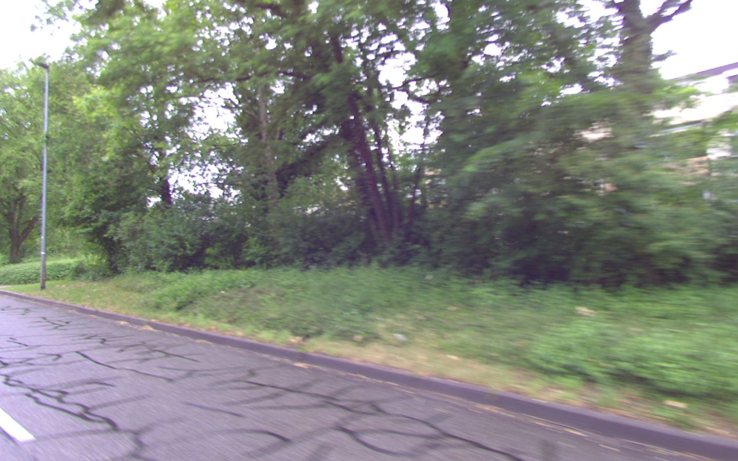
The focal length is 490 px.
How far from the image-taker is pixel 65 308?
13995 millimetres

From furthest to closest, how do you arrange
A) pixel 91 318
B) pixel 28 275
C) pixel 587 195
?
pixel 28 275
pixel 91 318
pixel 587 195

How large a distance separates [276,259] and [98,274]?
411 inches

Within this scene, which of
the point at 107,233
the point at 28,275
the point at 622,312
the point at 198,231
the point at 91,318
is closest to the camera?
the point at 622,312

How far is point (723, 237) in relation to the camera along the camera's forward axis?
6.31 meters

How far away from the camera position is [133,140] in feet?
62.3

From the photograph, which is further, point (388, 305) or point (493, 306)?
point (388, 305)

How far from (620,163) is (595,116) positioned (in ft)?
3.89

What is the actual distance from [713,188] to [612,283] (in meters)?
2.37

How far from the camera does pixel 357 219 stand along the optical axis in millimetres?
12895

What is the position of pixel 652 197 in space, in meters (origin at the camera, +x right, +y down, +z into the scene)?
(3.41, -0.39, 5.83)

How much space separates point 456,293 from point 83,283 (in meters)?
18.3

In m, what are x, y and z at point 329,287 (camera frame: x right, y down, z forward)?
(-0.76, 1.08, 9.45)

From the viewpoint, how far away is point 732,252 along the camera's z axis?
7162 mm

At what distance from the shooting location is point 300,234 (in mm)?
13338

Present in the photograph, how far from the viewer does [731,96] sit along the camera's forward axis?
785 cm

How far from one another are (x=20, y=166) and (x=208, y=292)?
2530 cm

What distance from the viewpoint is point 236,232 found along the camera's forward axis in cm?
1632

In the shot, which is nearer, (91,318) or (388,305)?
(388,305)

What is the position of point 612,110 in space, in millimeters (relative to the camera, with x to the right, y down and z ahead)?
(3667, -1754, 7314)

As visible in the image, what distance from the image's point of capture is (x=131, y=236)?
17.8 meters

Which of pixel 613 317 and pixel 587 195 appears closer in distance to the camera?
pixel 613 317

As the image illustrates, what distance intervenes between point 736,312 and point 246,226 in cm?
1405
